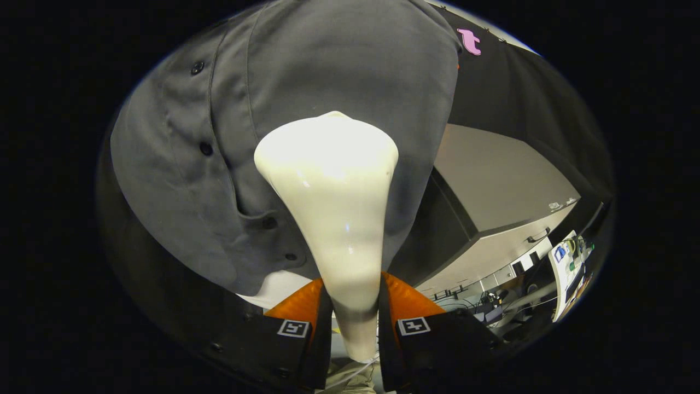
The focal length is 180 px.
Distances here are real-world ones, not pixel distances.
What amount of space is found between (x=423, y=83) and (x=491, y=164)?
0.201 m

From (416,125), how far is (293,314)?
17.9cm

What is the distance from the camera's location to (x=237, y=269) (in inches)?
9.12

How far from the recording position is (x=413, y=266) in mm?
271

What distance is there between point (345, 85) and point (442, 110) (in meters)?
0.086

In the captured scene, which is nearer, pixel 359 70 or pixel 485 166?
pixel 359 70

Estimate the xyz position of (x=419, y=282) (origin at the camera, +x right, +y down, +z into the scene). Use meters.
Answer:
(0.107, 0.150, 0.261)

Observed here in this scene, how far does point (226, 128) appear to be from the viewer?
107 mm

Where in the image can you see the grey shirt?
[306, 70]

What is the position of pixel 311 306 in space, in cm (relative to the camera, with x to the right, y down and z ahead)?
(-2.7, 7.1, 9.0)

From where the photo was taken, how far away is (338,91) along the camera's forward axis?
0.104 m

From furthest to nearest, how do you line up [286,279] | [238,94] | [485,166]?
[286,279] → [485,166] → [238,94]

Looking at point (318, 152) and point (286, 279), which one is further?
point (286, 279)

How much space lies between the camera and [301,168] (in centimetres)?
10.0

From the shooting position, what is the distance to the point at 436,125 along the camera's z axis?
0.432 ft

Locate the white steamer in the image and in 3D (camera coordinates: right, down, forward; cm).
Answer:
[334,208], at (-1.2, 0.3, 10.2)

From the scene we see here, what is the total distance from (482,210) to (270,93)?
22.0 cm

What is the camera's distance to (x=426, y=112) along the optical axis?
0.123m

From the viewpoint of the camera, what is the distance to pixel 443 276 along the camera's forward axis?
249 mm
